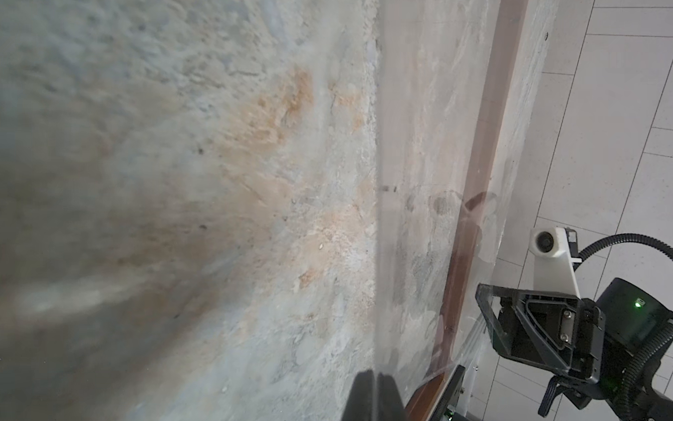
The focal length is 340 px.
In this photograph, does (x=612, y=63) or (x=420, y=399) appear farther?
(x=612, y=63)

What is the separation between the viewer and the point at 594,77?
512 mm

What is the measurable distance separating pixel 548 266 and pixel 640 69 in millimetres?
376

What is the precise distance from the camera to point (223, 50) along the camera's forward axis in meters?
0.079

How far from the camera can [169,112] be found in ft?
0.241

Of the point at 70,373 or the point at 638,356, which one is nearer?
the point at 70,373

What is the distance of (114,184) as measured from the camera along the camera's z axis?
0.228 ft

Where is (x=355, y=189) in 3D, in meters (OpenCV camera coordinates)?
(0.008, -0.008, 0.140)

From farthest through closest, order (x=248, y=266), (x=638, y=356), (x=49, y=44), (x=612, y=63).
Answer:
(x=612, y=63), (x=638, y=356), (x=248, y=266), (x=49, y=44)

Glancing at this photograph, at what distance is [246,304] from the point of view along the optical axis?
4.22 inches

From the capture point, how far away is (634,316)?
0.342 meters

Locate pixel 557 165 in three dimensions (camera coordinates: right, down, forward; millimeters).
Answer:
(405, -77, 570)

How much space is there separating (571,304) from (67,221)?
39.5 centimetres

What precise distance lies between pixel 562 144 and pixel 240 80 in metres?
0.646

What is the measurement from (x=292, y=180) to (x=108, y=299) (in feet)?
0.176

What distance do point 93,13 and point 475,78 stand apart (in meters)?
0.233

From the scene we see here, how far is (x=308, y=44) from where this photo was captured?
9.9 cm

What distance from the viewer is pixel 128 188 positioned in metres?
0.071

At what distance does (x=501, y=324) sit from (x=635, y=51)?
0.470m

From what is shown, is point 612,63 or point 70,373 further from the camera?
point 612,63

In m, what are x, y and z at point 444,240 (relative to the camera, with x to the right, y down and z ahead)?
(0.089, 0.023, 0.269)

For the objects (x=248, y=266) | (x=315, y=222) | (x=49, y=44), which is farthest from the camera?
(x=315, y=222)

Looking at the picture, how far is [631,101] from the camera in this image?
489mm
